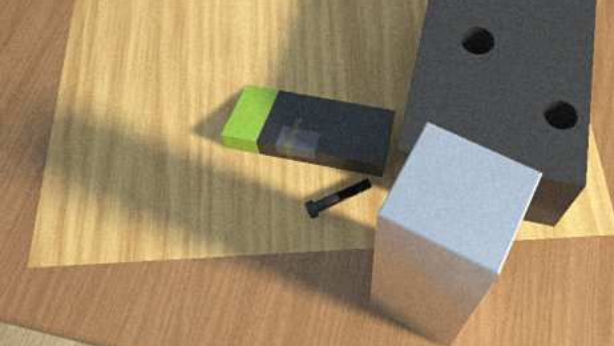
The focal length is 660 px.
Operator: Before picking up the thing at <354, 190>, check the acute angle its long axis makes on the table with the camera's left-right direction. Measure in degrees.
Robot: 24
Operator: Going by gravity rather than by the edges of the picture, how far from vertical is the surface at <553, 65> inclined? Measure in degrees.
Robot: 90
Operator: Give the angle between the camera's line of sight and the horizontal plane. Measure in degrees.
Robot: 65
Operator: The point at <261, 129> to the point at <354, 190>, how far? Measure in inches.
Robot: 3.1
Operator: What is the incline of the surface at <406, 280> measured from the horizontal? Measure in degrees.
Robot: 90
